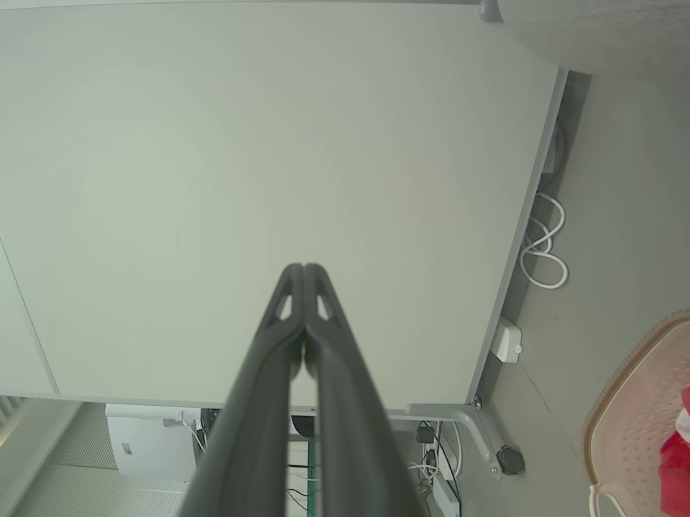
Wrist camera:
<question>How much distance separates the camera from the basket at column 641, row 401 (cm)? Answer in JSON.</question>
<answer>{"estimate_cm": 45.2}</answer>
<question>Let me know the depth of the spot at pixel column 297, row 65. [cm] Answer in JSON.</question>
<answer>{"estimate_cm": 61.1}</answer>
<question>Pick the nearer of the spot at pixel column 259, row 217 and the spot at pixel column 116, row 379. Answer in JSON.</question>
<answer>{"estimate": "spot at pixel column 259, row 217"}</answer>
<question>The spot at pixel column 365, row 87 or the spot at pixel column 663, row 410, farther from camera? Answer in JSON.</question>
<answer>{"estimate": "spot at pixel column 365, row 87"}</answer>
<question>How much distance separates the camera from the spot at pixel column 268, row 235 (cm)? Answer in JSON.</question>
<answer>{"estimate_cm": 75.3}</answer>
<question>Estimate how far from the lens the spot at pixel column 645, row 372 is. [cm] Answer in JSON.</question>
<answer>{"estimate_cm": 42.2}</answer>
